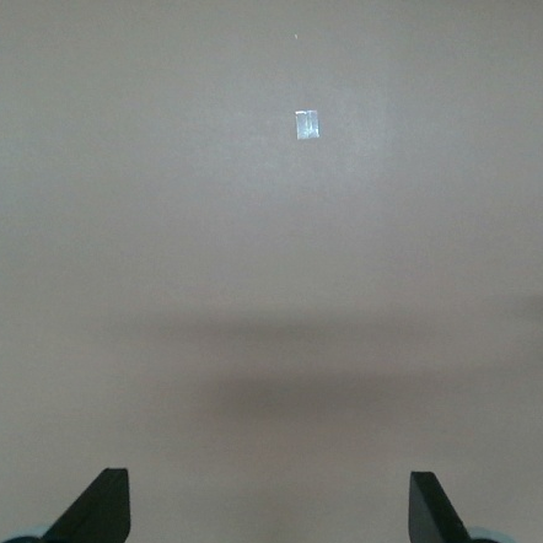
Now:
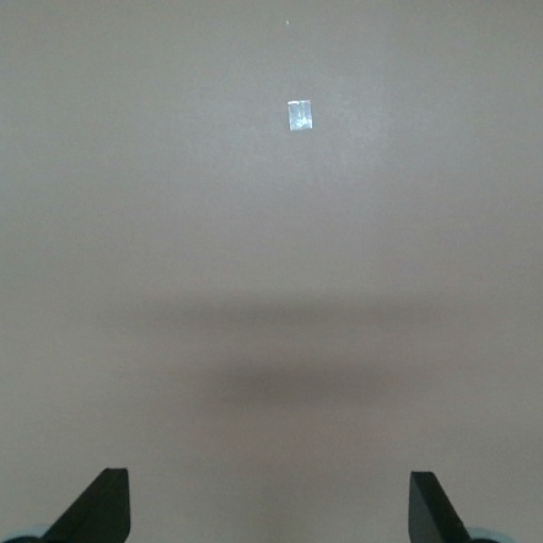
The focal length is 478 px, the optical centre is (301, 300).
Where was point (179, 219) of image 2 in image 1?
[188, 223]
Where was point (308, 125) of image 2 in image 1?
[315, 134]
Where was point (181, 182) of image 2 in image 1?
[190, 187]
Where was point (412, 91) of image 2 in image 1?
[415, 103]
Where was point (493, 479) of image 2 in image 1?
[491, 482]
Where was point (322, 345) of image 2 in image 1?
[325, 348]
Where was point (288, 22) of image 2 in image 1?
[296, 36]
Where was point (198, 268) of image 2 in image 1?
[205, 271]
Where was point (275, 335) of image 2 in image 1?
[280, 338]
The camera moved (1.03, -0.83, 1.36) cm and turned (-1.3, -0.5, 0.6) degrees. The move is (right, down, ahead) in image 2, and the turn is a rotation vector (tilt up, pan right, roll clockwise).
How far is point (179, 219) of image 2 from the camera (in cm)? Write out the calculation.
In image 1: (188, 223)
Lens distortion: small
Without the rotation = (188, 223) rotated by (1.3, 0.5, -0.6) degrees = (191, 213)
Shift in x = 191 − 179 = 12 px
Pixels from centre = 191 − 301 = -110 px
Depth = (focal length × move right − pixels from centre × move ahead) / shift = (478 × 1.03 − (-110) × 1.36) / 12 = (492.34 − (-149.6)) / 12 = 641.94 / 12 = 53.5 cm
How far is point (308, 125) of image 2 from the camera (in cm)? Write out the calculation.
In image 1: (315, 134)
Lens distortion: small
Without the rotation = (315, 134) rotated by (1.3, 0.5, -0.6) degrees = (317, 122)
Shift in x = 317 − 308 = 9 px, too small to triangulate
Estimated depth ≈ 50.8 cm
